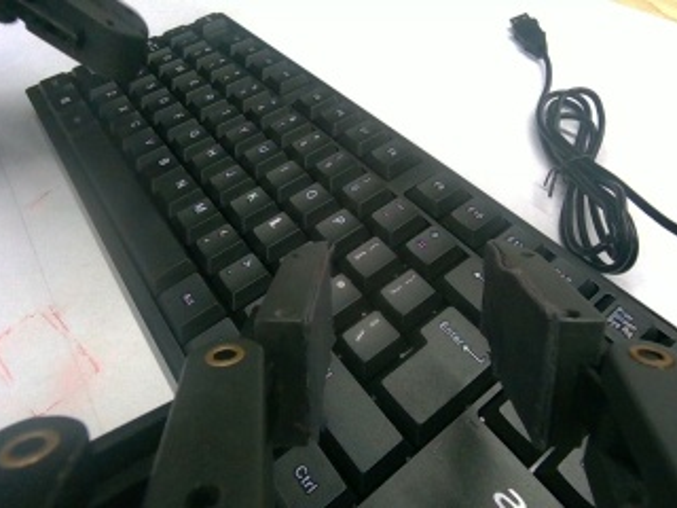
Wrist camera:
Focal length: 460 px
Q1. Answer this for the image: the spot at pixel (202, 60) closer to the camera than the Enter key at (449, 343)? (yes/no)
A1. no

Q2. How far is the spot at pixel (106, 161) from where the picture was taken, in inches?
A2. 8.4

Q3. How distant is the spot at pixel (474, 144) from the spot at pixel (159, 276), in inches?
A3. 6.2

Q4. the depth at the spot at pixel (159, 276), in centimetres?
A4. 16.6

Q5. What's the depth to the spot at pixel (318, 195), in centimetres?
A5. 18.0

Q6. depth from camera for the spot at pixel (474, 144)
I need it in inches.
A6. 8.9

